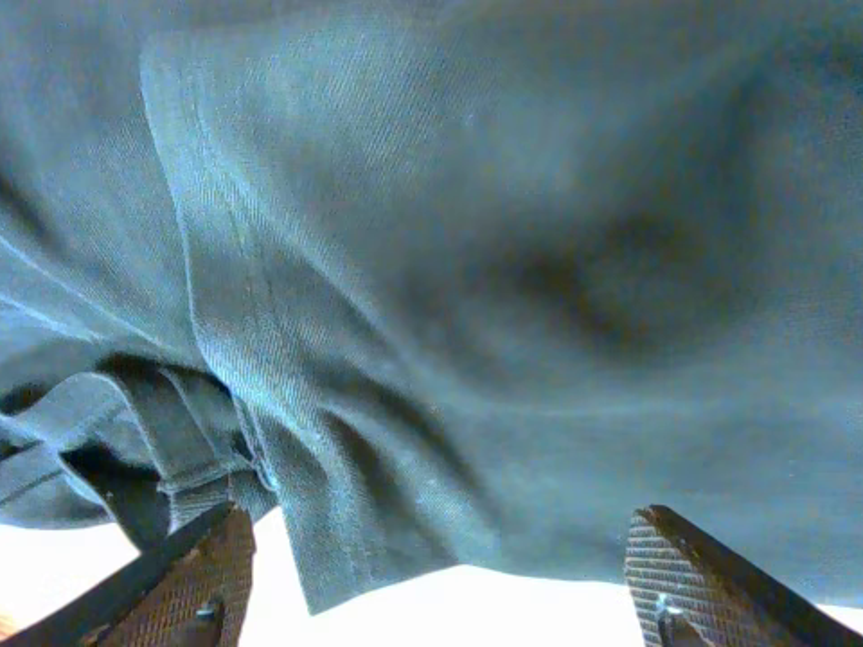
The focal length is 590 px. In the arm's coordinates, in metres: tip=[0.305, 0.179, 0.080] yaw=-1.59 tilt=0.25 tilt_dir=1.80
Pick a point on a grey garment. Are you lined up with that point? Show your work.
Grey garment: at (565, 257)
Spot straight below the gripper: (497, 354)
Error right in the picture: about 0.014 m
Error up in the picture: about 0.025 m
Picture right, in the arm's axes = (cos(yaw), sin(yaw)) = (cos(-1.59), sin(-1.59)) = (-0.019, -1.000)
Picture up, in the arm's axes = (-sin(yaw), cos(yaw)) = (1.000, -0.019)
Move = error right * picture right + error up * picture up = 0.014 * (-0.019, -1.000) + 0.025 * (1.000, -0.019) = (0.025, -0.014) m
Target = tip + move = (0.305, 0.179) + (0.025, -0.014) = (0.330, 0.165) m
Length of the move = sqrt(0.025^2 + (-0.014)^2) = 0.029 m
Lined up (within 0.02 m)? 0.029 >= 0.02, so no
